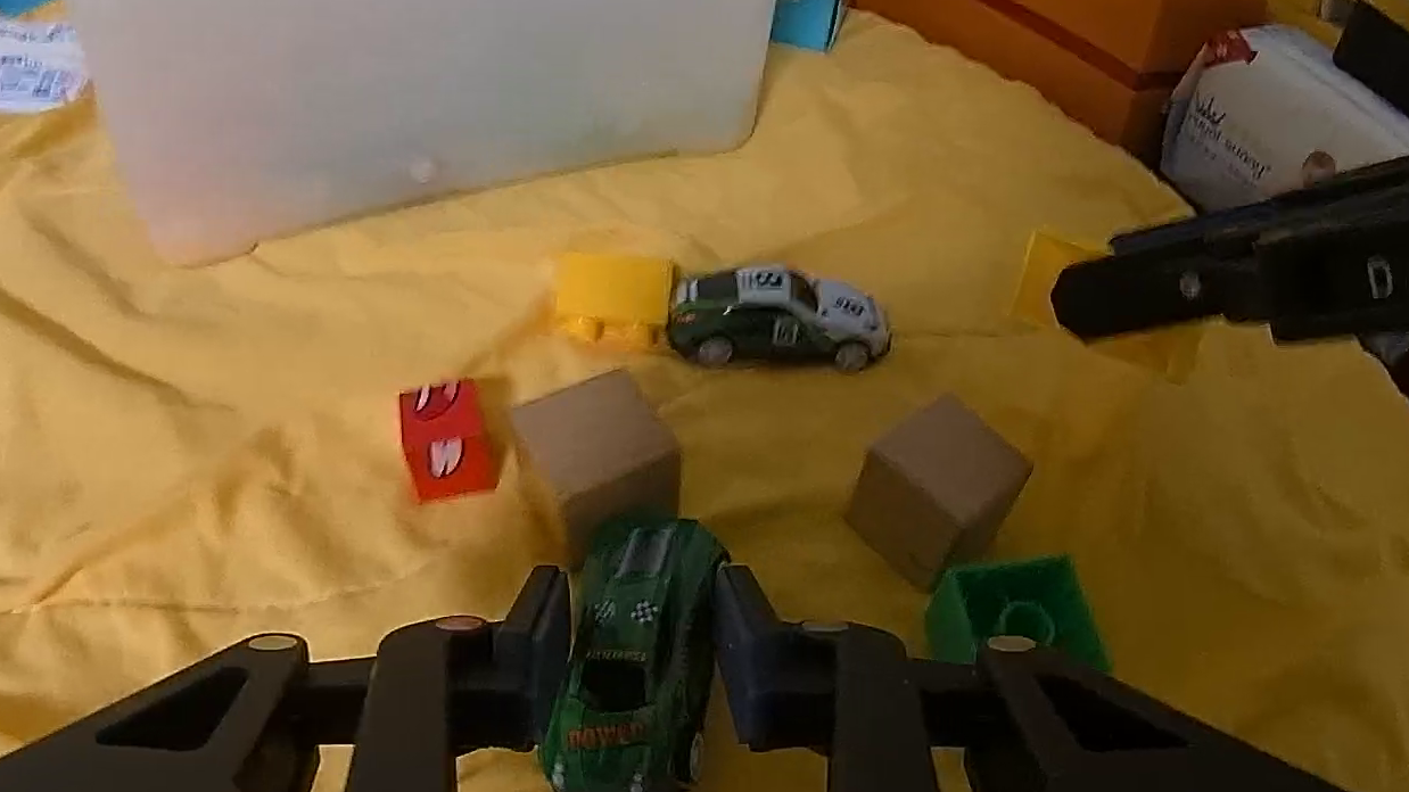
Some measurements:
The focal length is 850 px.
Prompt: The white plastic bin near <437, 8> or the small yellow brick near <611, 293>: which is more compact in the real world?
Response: The small yellow brick

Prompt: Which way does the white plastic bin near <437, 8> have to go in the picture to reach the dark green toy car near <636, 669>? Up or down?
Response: Down

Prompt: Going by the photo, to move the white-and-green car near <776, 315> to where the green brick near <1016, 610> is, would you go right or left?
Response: Right

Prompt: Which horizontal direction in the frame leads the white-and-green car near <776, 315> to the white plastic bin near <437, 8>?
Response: Left

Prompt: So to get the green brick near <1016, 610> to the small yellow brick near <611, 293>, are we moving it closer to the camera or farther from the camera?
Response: Farther

